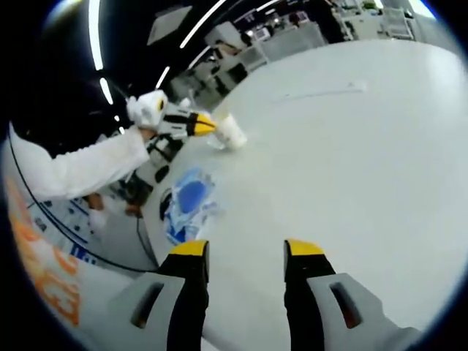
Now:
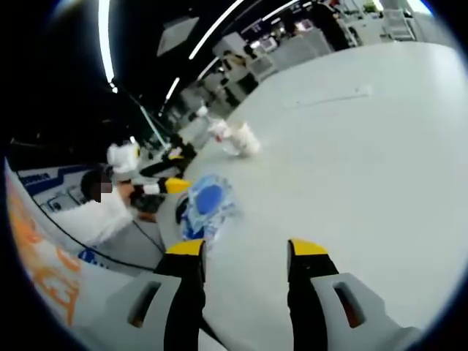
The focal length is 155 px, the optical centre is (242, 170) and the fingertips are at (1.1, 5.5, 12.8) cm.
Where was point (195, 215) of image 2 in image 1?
[177, 213]
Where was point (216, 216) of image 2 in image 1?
[198, 216]
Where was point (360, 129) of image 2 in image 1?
[353, 126]
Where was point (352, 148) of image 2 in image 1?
[344, 147]
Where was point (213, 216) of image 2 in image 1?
[195, 215]
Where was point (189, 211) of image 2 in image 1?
[172, 209]
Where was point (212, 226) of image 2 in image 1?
[193, 225]
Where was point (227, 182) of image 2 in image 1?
[211, 178]
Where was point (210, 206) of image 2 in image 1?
[192, 204]
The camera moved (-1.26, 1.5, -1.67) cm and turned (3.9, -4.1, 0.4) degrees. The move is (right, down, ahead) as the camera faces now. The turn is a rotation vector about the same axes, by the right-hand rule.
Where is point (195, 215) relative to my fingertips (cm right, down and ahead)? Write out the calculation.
Same point in image 1: (177, 213)
Lens distortion: small
Corrected for the turn = (177, 213) rotated by (-3.9, 4.1, -0.4) degrees = (189, 224)
Parallax in y = 224 - 215 = 9 px, too small to triangulate
Estimated depth ≈ 32.1 cm
Right of the camera ≈ -10.3 cm
Down from the camera ≈ 9.8 cm
Offset = (right, down, depth) - fingertips = (-10.3, 9.8, 32.1) - (1.1, 5.5, 12.8) = (-11.4, 4.3, 19.3) cm
Would the fingertips close on that exact spot? no
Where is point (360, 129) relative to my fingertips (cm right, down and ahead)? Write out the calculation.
Same point in image 1: (353, 126)
Lens distortion: too large to triangulate
Estimated depth ≈ 21.8 cm
Right of the camera ≈ 22.1 cm
Down from the camera ≈ -7.8 cm
Offset = (right, down, depth) - fingertips = (22.1, -7.8, 21.8) - (1.1, 5.5, 12.8) = (21.0, -13.3, 9.0) cm
Would the fingertips close on that exact spot? no
